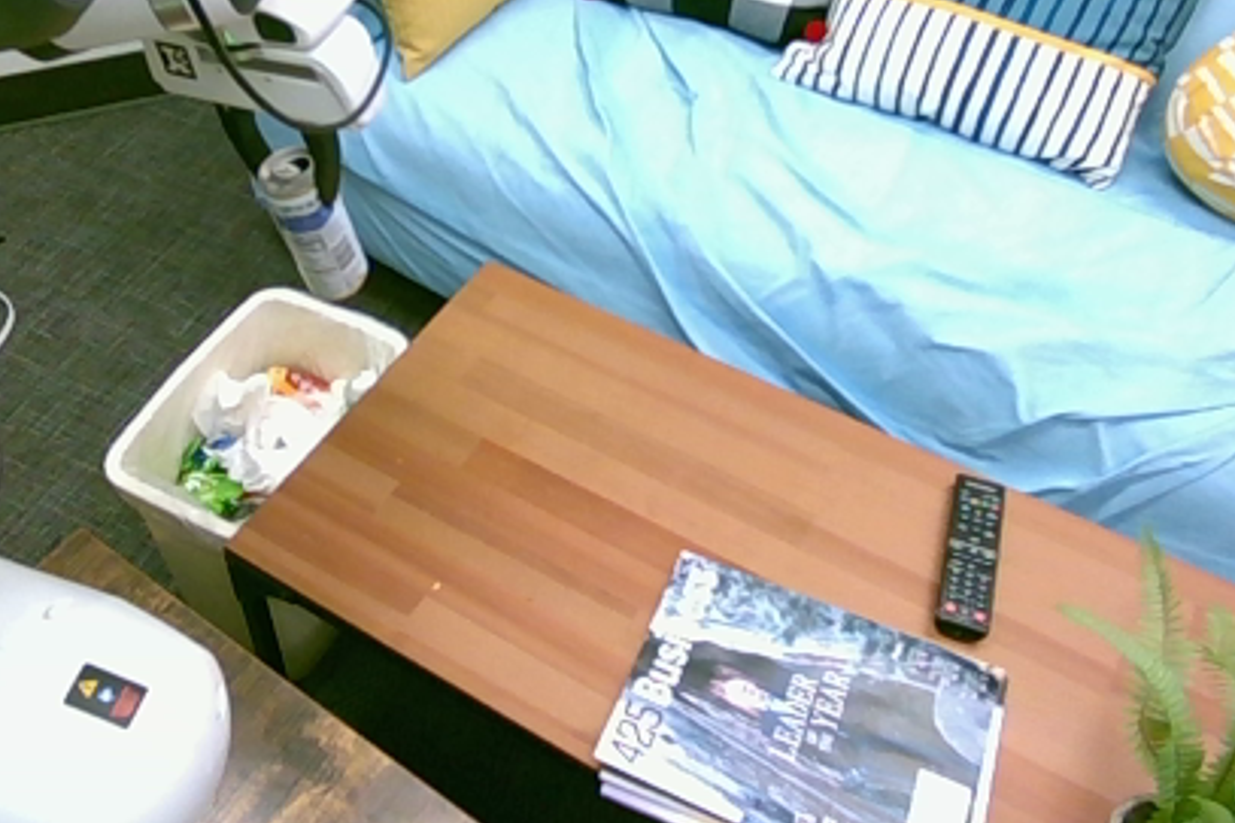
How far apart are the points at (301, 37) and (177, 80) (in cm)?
17.1
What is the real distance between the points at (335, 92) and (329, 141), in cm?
7.8
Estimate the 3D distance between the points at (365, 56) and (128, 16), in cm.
18.7
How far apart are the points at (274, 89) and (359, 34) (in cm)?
8.5
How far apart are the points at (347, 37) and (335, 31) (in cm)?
0.9
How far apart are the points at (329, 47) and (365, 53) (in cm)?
3.1
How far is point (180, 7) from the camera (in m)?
0.71
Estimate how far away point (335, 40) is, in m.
0.83
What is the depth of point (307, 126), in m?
0.91
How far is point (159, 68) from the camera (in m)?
0.93
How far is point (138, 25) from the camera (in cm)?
71.8
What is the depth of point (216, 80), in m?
0.91
